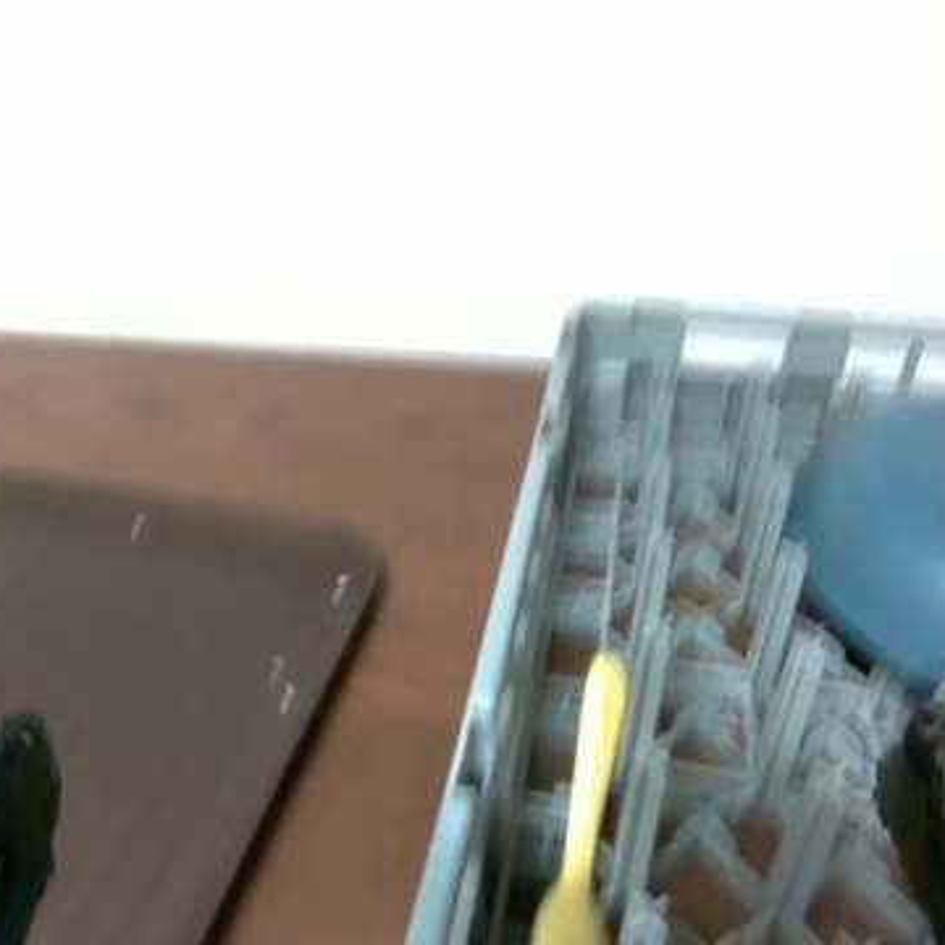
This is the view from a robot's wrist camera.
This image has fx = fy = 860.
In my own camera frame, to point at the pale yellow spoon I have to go down.
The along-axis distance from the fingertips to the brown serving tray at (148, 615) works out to twenty-nine centimetres.
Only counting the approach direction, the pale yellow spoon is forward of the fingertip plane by thirteen centimetres.
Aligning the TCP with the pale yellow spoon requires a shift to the right.
